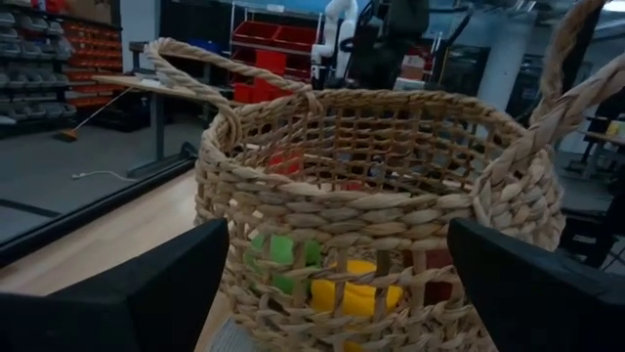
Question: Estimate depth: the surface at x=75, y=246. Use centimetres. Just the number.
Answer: 39.0

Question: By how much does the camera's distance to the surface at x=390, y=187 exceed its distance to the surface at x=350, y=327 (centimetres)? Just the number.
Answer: 20.7

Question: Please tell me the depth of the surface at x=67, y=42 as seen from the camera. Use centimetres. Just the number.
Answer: 379.3

